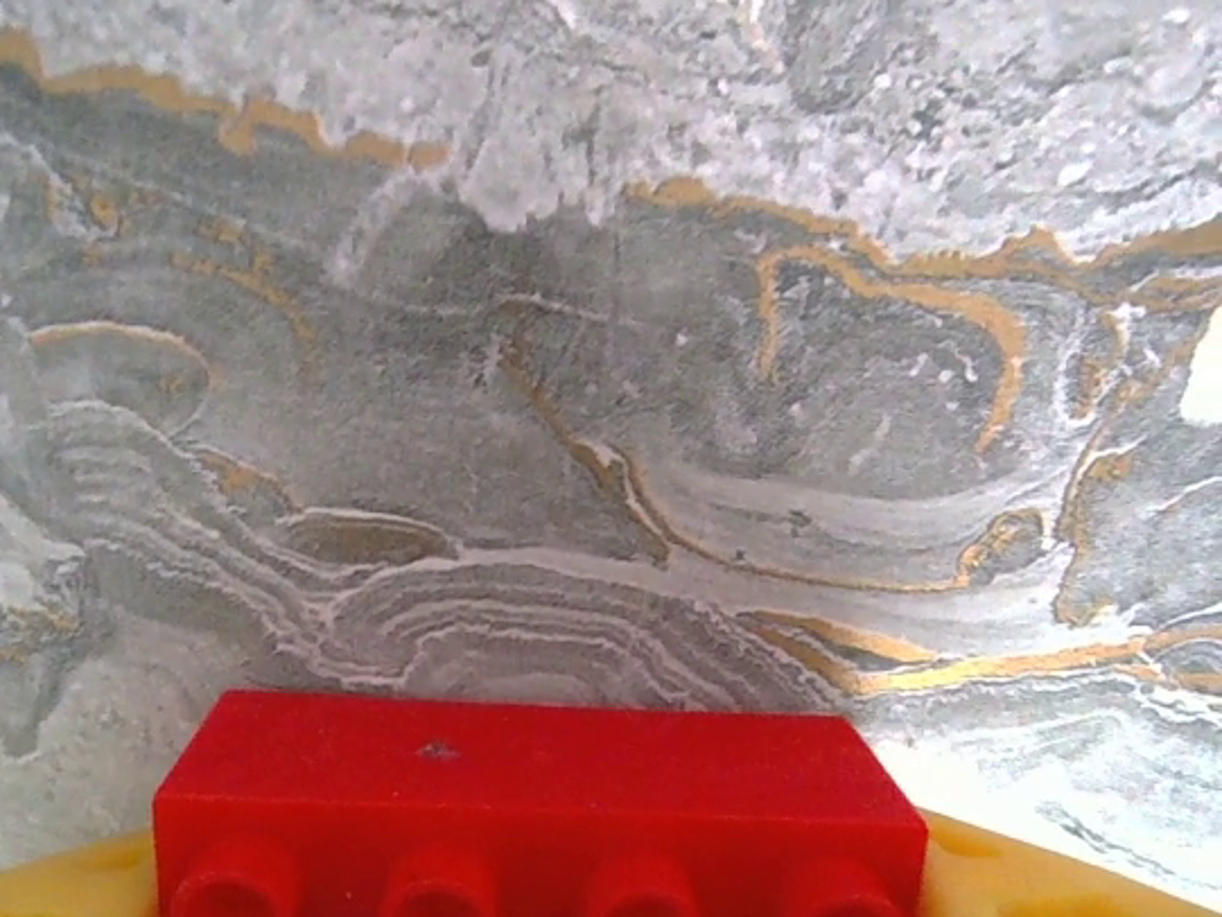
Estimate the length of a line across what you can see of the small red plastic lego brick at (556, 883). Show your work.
True size ≈ 6.3 cm
Edge pixels: (159, 883), (918, 883)
Apparent size = 918 − 159 = 759 px
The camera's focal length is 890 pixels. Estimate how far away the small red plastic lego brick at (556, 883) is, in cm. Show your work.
Distance = focal length × true size ÷ apparent size = 890 × 6.3 ÷ 759 = 7.4 cm
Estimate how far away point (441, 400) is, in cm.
8.4
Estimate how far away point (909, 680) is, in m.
0.094
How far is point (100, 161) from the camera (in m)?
0.078
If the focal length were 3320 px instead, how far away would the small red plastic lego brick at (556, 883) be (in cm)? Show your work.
Distance = focal length × true size ÷ apparent size = 3320 × 6.3 ÷ 759 = 27.6 cm
